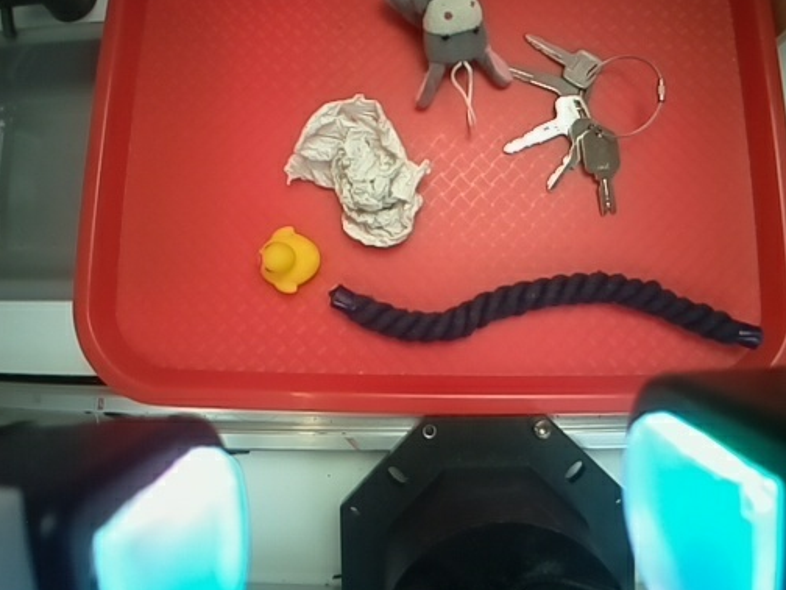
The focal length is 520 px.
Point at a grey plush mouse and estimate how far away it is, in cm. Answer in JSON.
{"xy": [448, 16], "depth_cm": 30.0}
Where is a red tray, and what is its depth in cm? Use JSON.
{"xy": [214, 49], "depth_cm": 31.9}
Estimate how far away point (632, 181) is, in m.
0.315
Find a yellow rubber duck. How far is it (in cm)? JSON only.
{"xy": [287, 261], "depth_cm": 29.1}
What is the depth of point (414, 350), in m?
0.298
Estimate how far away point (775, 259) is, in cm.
30.0
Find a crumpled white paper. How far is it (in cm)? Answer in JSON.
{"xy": [359, 167], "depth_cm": 29.4}
